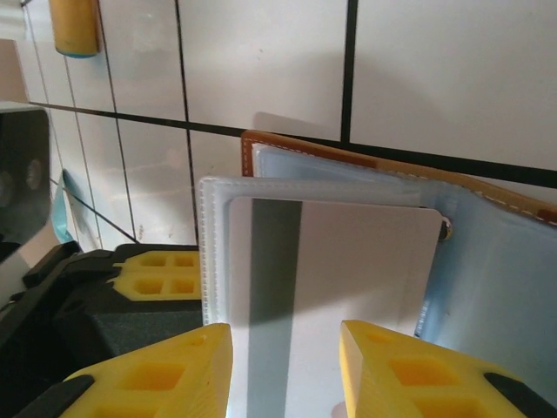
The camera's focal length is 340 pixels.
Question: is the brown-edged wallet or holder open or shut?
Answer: It's open, with its clear plastic sleeves showing.

Question: Move the jaws to point at the pale credit card at [349, 260]: how far each way in cm?
Answer: Correction is 1.6cm to the right and 2.2cm up.

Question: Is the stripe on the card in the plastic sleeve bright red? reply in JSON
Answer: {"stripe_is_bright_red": false, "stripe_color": "dark grey"}

Question: Tell me how far into the scene the pale credit card at [349, 260] sits, measured from the camera. Answer in cm.
Answer: 8.7cm, roughly.

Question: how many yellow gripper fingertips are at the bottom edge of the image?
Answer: There are two yellow fingertips at the bottom edge.

